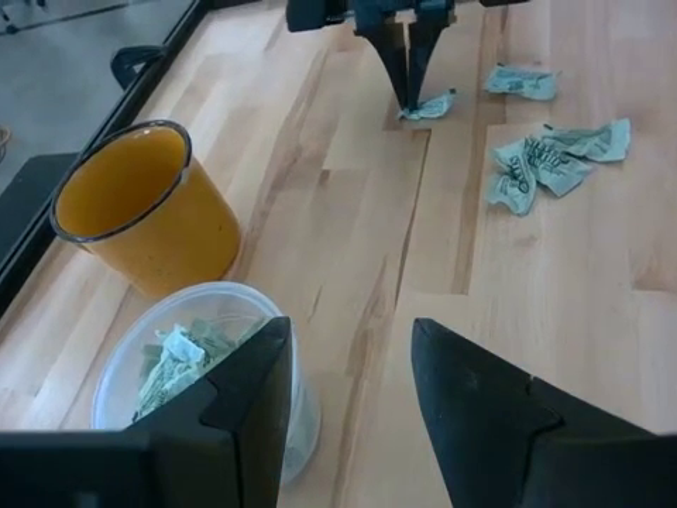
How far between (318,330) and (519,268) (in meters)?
0.13

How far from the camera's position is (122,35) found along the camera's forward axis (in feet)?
9.48

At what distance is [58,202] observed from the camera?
30.9 centimetres

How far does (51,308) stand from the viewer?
38.8 centimetres

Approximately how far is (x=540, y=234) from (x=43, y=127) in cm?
292.8

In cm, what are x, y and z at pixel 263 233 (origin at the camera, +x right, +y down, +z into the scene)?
(-6.2, -1.7, 36.9)

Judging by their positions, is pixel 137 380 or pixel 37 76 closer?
pixel 137 380

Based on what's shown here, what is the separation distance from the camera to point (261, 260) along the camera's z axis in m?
0.35

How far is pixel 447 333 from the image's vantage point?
0.10m

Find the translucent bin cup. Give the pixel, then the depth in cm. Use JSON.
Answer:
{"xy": [303, 422], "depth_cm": 23.9}

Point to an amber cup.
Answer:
(145, 198)

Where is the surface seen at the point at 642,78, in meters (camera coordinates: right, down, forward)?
(0.225, -0.131, 0.352)

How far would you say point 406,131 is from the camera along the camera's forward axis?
39.0cm

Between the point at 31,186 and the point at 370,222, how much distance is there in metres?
2.40

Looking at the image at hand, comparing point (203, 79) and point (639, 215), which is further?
point (203, 79)

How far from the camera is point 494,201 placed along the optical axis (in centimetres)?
32.0

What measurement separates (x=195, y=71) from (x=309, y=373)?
0.43m

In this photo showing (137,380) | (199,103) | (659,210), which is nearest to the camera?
(137,380)

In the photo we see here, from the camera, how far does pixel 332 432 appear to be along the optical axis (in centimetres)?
26.4
